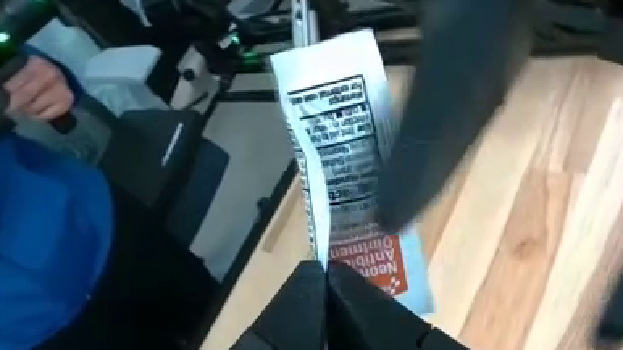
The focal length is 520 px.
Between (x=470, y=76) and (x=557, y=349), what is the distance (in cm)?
28.8

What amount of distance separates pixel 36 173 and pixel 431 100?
2.356ft

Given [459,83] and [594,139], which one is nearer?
[459,83]

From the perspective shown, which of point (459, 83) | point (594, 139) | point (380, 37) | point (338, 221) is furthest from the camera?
point (380, 37)

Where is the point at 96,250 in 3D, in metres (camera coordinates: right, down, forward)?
(-0.310, 0.109, 0.736)

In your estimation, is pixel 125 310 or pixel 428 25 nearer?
pixel 428 25

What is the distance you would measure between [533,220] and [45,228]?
1.939 feet

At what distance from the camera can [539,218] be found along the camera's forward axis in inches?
15.16

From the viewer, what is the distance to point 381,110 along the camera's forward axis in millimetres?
116

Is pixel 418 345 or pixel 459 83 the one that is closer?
pixel 418 345

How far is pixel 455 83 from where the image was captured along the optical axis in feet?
0.314

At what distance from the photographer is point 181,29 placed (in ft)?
2.449

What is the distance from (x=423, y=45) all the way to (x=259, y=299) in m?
0.420

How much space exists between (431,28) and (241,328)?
424 mm

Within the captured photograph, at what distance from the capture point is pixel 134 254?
0.787 m

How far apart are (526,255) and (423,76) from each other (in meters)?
0.315

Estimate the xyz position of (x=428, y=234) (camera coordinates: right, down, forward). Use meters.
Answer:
(0.093, 0.048, 0.427)

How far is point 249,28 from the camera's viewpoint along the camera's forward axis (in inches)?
30.10

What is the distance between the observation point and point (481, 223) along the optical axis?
0.408 meters

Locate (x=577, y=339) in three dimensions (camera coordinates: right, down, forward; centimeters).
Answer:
(16.2, 10.1, 32.4)

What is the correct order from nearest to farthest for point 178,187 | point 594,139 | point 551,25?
point 594,139 → point 551,25 → point 178,187

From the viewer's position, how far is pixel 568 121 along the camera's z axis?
42.0cm

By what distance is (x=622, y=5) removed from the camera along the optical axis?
5.09 inches
